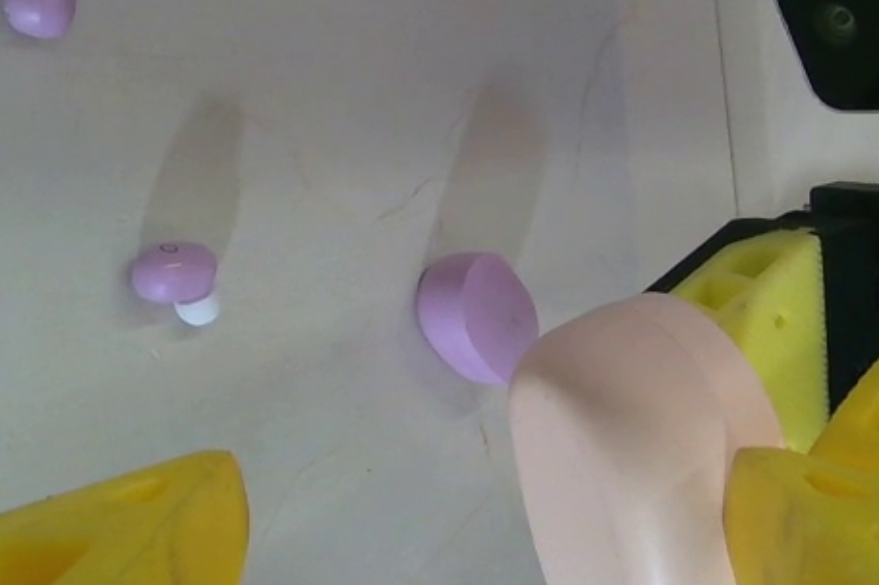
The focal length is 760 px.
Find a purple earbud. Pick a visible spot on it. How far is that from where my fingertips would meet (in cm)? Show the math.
Where the fingertips would meet: at (485, 488), depth ≈ 9.4 cm
Purple earbud: at (172, 273), depth ≈ 18.6 cm
Forward = object depth - fingertip depth = 18.6 - 9.4 = 9.2 cm
Right of the fingertips ≈ -7.5 cm
Down from the fingertips ≈ -1.8 cm
Total distance = √(forward² + right² + down²) = √(9.2² + (-7.5)² + (-1.8)²) = 12.0 cm
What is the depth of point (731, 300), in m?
0.14
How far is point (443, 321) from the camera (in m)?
0.28
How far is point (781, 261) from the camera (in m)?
0.15
